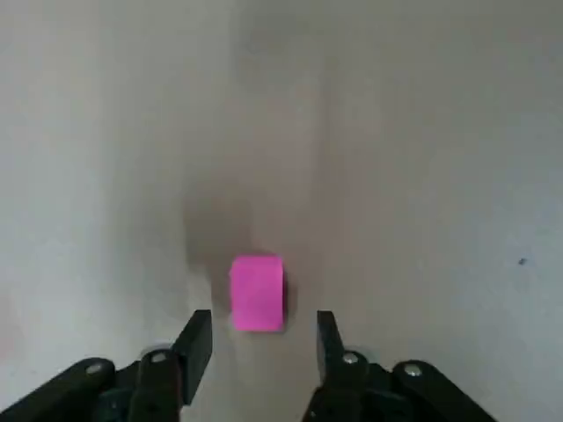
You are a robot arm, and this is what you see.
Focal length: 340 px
Measured along its longest side, the small pink block is about 35 mm.
